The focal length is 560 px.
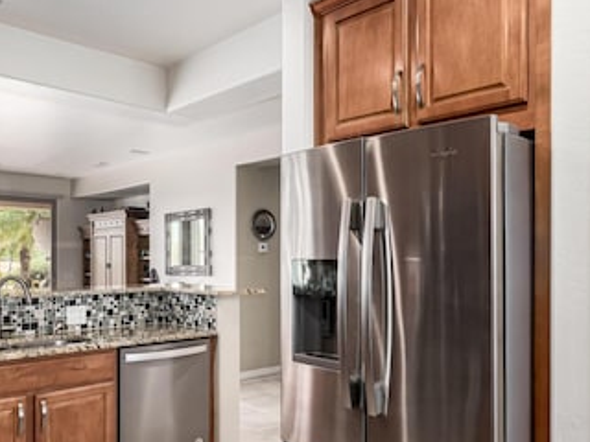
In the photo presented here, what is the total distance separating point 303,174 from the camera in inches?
84.3

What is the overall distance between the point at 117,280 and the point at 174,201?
6.83ft

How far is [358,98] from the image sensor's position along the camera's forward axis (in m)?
2.27

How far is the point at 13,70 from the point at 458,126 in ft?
9.57

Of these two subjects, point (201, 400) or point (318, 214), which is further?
point (201, 400)

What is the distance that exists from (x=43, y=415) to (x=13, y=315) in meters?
0.78

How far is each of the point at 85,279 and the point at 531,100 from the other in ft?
29.7

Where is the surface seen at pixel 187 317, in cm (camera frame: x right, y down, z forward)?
(-74, 68, 386)

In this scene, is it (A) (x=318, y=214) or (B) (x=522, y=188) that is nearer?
(B) (x=522, y=188)

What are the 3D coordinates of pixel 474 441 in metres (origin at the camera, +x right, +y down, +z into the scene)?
(0.52, 0.64, 1.55)

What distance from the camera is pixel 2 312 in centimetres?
336

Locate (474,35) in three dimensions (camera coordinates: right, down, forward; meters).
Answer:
(0.61, -0.62, 1.89)

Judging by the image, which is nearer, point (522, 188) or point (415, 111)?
point (522, 188)

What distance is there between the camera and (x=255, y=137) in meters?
5.93

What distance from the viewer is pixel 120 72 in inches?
159

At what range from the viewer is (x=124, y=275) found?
8373 millimetres

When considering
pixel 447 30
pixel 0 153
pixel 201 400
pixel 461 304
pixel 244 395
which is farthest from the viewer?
pixel 0 153

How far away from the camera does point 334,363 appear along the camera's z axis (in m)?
1.99

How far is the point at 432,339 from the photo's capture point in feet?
5.52

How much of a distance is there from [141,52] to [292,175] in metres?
2.24

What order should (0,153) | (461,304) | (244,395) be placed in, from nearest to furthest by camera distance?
(461,304)
(244,395)
(0,153)

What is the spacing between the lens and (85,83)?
12.6ft

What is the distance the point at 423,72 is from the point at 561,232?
0.77 metres
